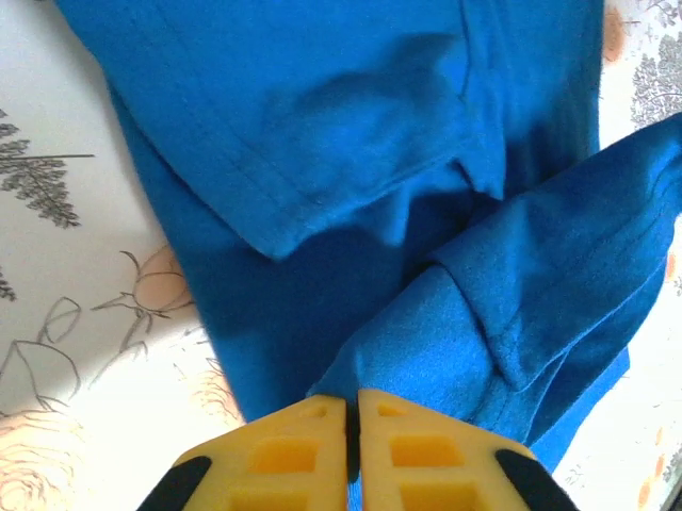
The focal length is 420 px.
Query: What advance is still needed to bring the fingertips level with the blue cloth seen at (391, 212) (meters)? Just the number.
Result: 0.054
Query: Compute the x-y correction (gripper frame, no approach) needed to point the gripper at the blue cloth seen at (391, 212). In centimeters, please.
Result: right by 1.3; up by 2.7
